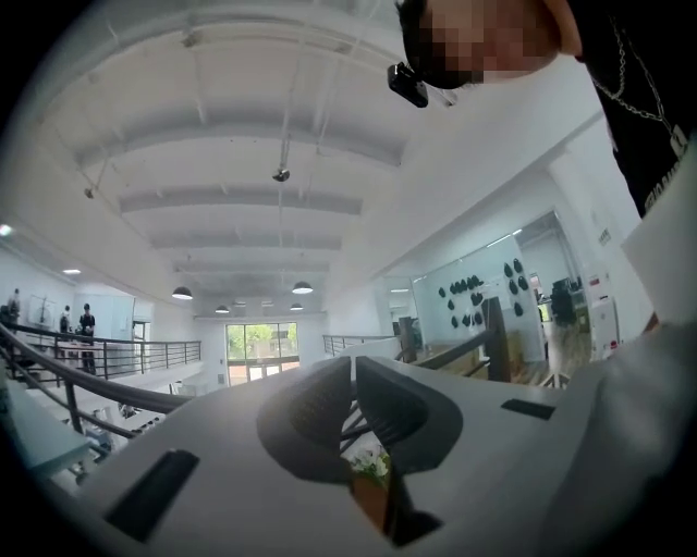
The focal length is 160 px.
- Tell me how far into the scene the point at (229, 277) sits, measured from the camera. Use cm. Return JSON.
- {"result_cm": 490.3}
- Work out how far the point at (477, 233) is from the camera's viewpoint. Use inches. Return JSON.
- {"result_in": 84.8}
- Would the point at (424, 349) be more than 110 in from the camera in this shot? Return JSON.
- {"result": true}
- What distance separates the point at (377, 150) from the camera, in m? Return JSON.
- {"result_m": 2.030}
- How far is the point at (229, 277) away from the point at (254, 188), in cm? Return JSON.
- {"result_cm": 373.7}
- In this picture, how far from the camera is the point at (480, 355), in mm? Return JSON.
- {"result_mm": 1015}
